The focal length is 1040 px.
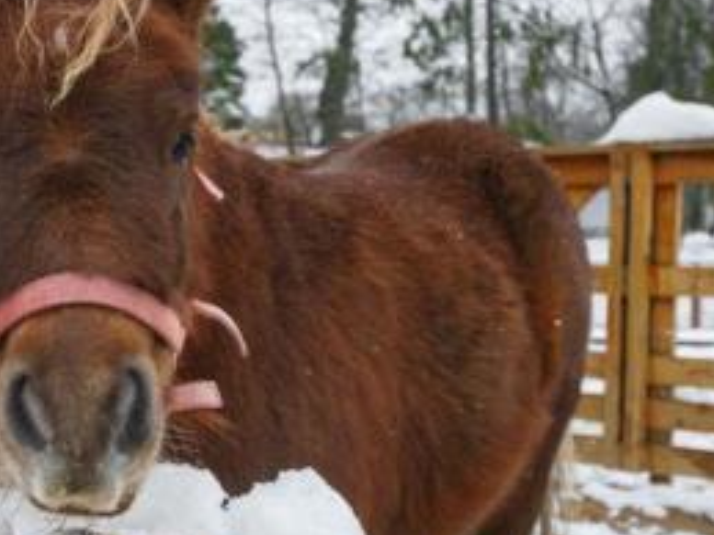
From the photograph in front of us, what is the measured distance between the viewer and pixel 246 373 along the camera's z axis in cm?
212

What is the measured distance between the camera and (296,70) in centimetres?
1708

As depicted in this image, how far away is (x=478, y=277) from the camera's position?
3135mm

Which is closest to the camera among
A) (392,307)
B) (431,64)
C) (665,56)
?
(392,307)

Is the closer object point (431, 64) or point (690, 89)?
point (431, 64)

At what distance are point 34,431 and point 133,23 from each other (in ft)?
2.65

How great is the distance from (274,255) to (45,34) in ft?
2.78

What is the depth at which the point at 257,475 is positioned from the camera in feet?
6.78

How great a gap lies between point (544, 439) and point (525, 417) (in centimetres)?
35

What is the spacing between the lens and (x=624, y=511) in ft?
20.4

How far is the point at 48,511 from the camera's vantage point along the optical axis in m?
1.25

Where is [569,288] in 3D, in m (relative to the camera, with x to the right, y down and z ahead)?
(0.68, 0.07, 3.64)

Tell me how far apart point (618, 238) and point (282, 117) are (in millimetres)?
12929

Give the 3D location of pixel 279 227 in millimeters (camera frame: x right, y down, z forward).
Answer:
(-184, -93, 2445)

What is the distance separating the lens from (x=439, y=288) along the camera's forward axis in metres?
2.93

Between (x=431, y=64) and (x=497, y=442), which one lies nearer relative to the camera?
(x=497, y=442)

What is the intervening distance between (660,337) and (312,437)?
16.4ft

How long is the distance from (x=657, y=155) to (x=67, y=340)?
6035mm

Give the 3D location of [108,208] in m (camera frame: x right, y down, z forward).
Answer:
(-0.38, -0.09, 1.55)

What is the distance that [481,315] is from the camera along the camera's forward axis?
303cm

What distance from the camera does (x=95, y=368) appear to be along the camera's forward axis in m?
1.25

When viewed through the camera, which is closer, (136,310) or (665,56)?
(136,310)

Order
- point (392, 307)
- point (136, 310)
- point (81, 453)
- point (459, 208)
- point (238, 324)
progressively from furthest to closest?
1. point (459, 208)
2. point (392, 307)
3. point (238, 324)
4. point (136, 310)
5. point (81, 453)
